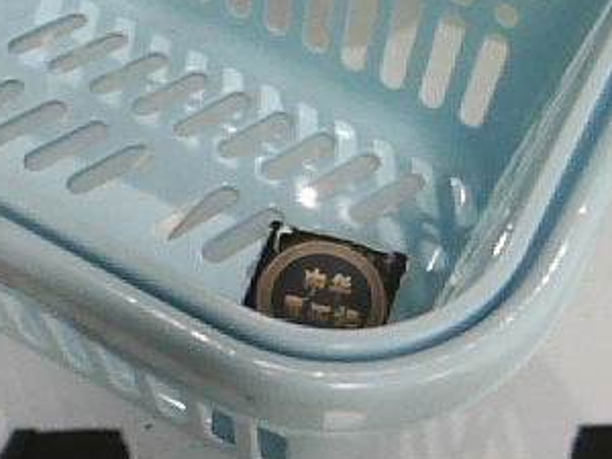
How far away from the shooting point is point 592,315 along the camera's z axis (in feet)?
1.374

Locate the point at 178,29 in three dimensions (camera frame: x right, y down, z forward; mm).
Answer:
(-59, -93, 469)

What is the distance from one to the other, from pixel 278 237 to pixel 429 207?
7.9cm

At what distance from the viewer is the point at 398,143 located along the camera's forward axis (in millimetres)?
444

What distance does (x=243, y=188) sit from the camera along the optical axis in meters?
0.430

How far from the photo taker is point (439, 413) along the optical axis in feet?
0.681

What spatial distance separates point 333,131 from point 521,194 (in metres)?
0.216

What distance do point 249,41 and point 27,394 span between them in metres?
0.183

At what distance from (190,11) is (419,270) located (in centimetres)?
16.1

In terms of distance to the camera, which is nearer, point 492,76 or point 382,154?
point 492,76

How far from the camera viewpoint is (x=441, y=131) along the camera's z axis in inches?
17.19

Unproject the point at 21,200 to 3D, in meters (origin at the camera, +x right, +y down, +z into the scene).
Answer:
(-0.062, -0.006, 0.219)

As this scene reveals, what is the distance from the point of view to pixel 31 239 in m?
0.212

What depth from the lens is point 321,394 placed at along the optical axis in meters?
0.198

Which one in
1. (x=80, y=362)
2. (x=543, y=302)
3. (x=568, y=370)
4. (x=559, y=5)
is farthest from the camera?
(x=568, y=370)

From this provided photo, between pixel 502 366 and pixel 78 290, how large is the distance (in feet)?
0.293

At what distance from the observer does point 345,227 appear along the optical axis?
421 mm

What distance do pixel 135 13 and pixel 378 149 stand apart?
0.133 metres

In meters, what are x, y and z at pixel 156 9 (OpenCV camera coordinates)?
(-0.070, -0.102, 0.470)

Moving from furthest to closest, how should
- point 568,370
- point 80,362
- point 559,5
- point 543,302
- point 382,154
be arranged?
point 382,154, point 568,370, point 80,362, point 559,5, point 543,302

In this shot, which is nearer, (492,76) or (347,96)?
(492,76)

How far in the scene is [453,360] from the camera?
20.1 cm

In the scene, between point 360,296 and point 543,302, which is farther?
point 360,296
